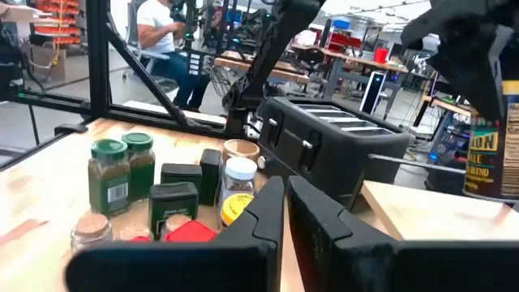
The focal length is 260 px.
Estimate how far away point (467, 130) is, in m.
2.943
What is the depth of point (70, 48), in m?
3.664
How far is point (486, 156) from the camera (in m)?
0.248
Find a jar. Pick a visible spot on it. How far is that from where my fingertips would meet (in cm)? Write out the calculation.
Where the fingertips would meet: at (283, 191), depth ≈ 10.9 cm
Jar: at (139, 141), depth ≈ 38.5 cm
Forward = object depth - fingertip depth = 38.5 - 10.9 = 27.6 cm
Right of the fingertips ≈ -18.4 cm
Down from the fingertips ≈ -2.5 cm
Distance = √(forward² + right² + down²) = √(27.6² + (-18.4)² + (-2.5)²) = 33.3 cm
